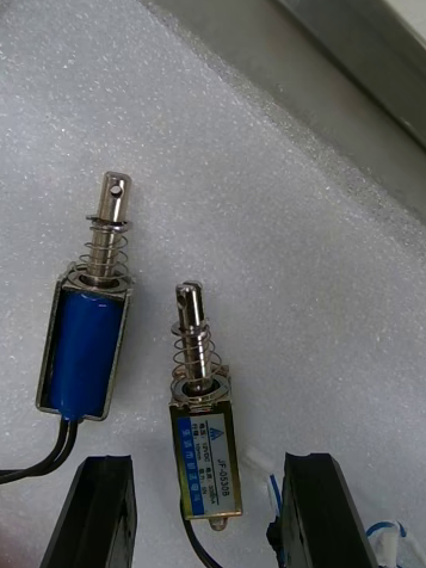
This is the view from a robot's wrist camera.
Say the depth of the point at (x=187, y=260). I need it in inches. Approximately 4.2 in.
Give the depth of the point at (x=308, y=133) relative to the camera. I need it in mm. 99 mm from the camera.
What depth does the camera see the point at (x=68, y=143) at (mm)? 98 mm.
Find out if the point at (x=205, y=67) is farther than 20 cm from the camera No
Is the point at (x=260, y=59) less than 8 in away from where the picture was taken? Yes
